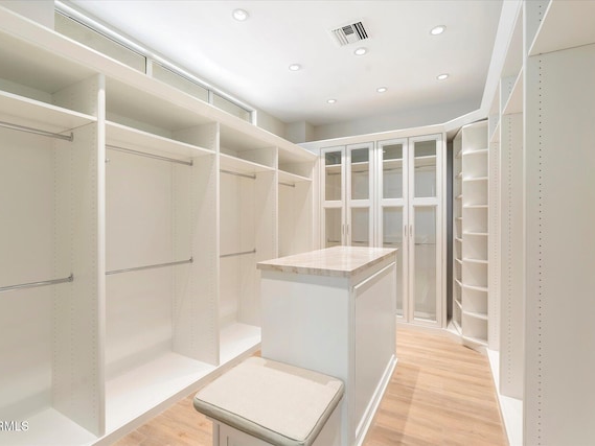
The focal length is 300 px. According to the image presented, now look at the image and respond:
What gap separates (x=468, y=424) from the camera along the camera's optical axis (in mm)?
1876

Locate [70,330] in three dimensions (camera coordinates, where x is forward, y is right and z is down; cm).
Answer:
(172, -135, 64)

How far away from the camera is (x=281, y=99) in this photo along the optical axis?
12.0 feet

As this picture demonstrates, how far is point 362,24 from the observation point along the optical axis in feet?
7.42

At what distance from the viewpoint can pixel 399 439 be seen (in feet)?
5.71

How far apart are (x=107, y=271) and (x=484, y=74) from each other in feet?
12.9

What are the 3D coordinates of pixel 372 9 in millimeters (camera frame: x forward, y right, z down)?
(2115, 528, -1508)

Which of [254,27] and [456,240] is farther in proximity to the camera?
[456,240]

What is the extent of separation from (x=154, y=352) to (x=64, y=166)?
5.31 feet

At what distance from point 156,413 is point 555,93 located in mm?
2726

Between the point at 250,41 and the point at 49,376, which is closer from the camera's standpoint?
the point at 49,376

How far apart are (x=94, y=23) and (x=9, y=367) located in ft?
7.63

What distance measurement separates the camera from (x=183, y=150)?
7.49 feet

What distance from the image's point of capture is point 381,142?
3.67 m

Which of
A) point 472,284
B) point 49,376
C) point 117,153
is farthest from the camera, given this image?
point 472,284

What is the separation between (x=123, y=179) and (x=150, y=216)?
358 mm

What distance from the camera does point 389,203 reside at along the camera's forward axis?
11.9 ft

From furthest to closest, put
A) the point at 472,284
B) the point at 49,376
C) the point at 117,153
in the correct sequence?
the point at 472,284 > the point at 117,153 > the point at 49,376

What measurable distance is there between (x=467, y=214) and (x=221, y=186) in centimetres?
259

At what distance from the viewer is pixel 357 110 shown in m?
4.09

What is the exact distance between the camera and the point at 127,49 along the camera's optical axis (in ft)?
7.78

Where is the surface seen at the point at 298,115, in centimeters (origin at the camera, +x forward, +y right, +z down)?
(423, 1, -153)

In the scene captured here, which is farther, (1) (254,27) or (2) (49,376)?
(1) (254,27)
